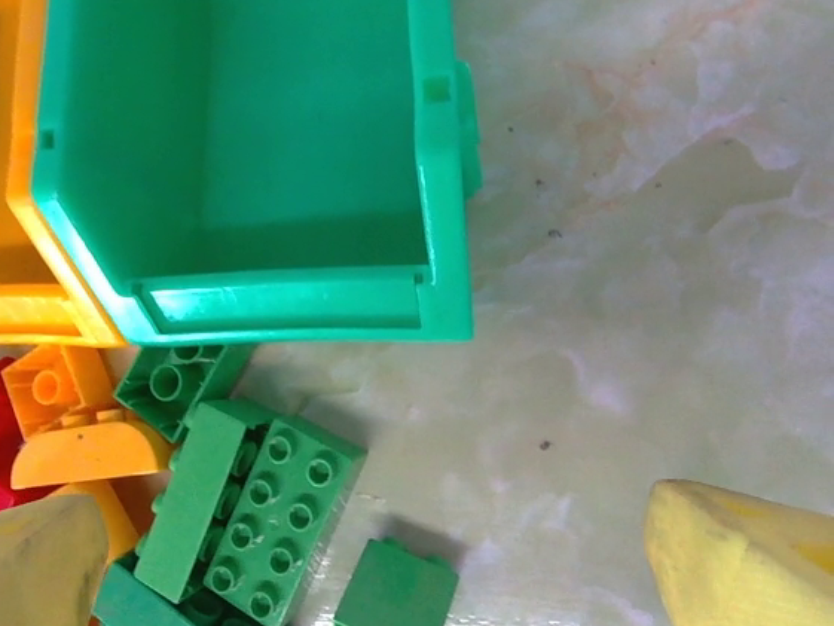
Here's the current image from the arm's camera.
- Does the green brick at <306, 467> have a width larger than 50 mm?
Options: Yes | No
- No
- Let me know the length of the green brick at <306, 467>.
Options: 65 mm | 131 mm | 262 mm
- 65 mm
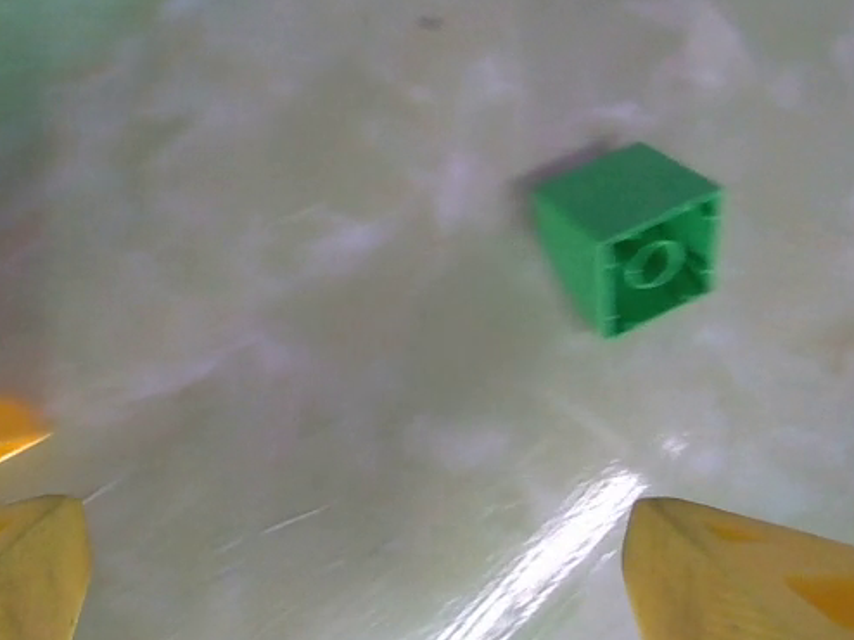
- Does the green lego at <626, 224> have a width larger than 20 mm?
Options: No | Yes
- Yes
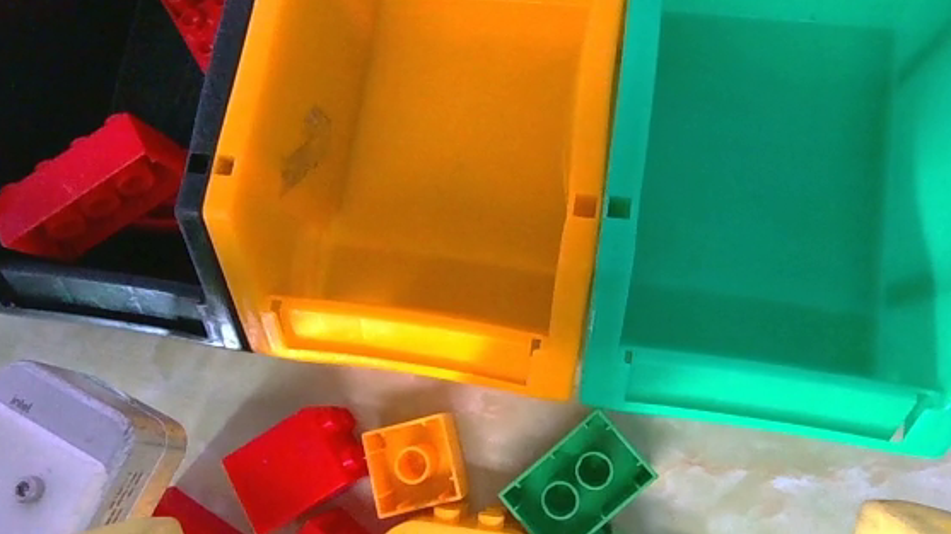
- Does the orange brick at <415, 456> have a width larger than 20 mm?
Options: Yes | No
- Yes
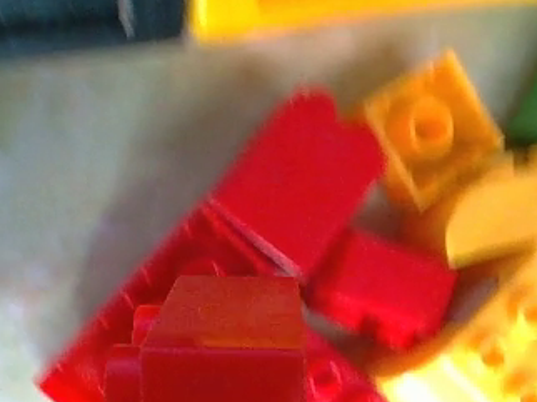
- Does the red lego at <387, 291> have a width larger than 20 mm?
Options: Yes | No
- Yes
